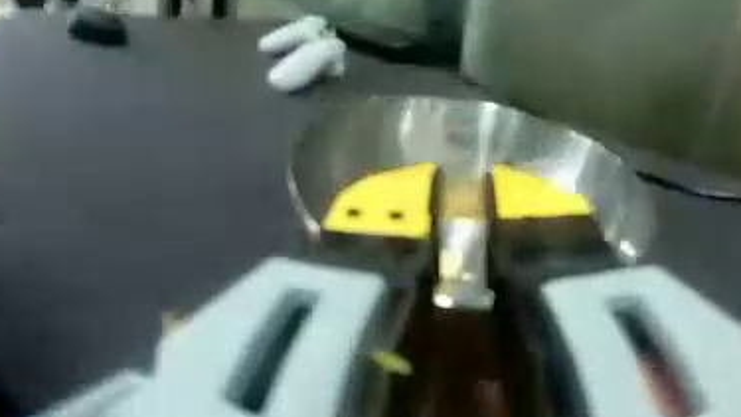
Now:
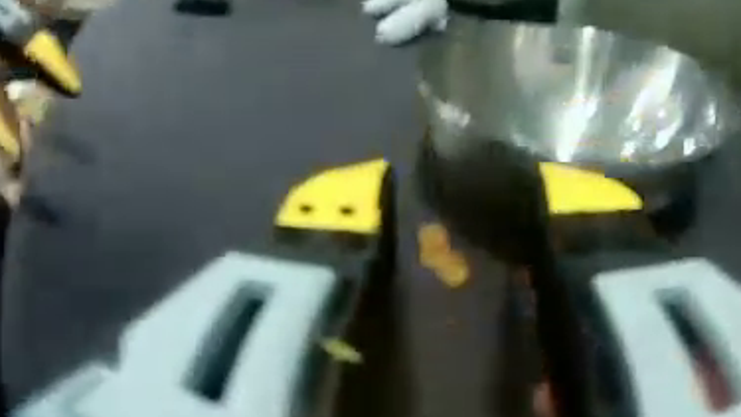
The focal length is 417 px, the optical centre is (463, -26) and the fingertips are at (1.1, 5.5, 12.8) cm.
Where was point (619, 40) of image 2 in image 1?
[523, 122]
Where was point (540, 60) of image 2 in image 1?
[434, 140]
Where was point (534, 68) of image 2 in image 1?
[427, 148]
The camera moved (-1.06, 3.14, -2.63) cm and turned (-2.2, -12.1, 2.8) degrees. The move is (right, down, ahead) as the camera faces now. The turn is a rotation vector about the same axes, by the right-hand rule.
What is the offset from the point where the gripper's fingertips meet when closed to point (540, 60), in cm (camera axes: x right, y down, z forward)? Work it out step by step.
Match in image 1: (434, 140)
Lens distortion: too large to triangulate
Depth ≈ 31.5 cm
Right of the camera ≈ 6.0 cm
Down from the camera ≈ 6.6 cm
From the fingertips = (right, down, depth) - fingertips = (6.0, 6.6, 31.5) - (1.1, 5.5, 12.8) = (4.9, 1.1, 18.7) cm
Would closing now pinch that exact spot? no
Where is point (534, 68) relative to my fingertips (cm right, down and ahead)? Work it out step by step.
Match in image 1: (427, 148)
Lens distortion: too large to triangulate
Depth ≈ 31.0 cm
Right of the camera ≈ 5.4 cm
Down from the camera ≈ 7.1 cm
From the fingertips = (right, down, depth) - fingertips = (5.4, 7.1, 31.0) - (1.1, 5.5, 12.8) = (4.3, 1.6, 18.2) cm
Would closing now pinch that exact spot? no
